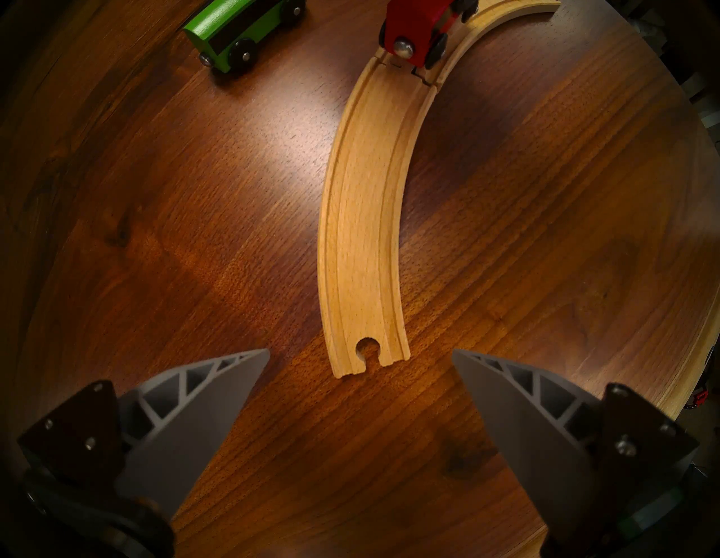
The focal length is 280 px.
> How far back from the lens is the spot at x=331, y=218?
Close to 5.3 in.
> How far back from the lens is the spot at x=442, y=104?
Close to 5.6 in.
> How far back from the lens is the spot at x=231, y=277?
Close to 5.7 in.
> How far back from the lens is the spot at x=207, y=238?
Close to 5.7 in.
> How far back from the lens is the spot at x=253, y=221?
Close to 5.7 in.
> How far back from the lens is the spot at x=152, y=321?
Close to 5.8 in.
